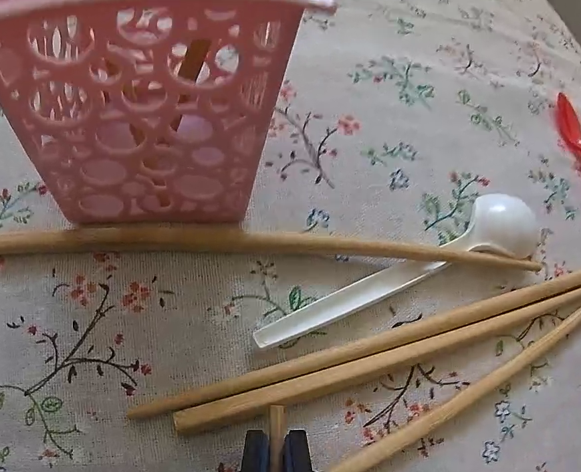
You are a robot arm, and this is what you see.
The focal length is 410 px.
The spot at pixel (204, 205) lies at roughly 143 millimeters from the camera.
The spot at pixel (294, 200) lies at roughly 168 millimeters from the camera.
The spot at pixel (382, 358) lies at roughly 143 millimeters from the camera.
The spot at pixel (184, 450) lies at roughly 120 millimeters from the camera.
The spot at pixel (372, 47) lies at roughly 228 millimeters from the camera.
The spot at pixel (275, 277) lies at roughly 152 millimeters from the camera.
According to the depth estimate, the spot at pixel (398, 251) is 161 millimeters from the camera.
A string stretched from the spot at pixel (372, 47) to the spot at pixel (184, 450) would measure 232 millimeters.
